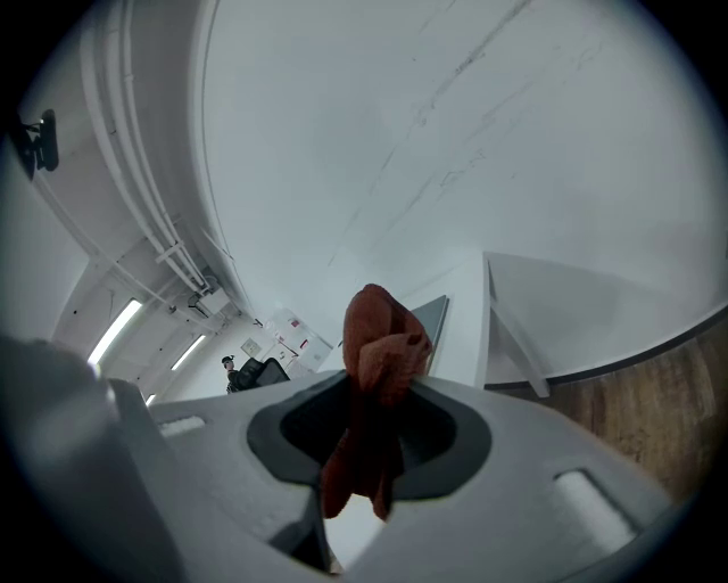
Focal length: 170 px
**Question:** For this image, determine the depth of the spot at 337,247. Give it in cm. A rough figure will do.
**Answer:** 66 cm

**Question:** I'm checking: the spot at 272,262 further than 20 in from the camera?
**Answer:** yes

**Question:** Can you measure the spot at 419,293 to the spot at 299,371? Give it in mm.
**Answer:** 1591 mm

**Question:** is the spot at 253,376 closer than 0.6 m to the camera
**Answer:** no

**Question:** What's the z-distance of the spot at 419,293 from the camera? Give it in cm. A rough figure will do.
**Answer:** 55 cm

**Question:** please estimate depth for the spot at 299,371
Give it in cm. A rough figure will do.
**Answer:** 160 cm

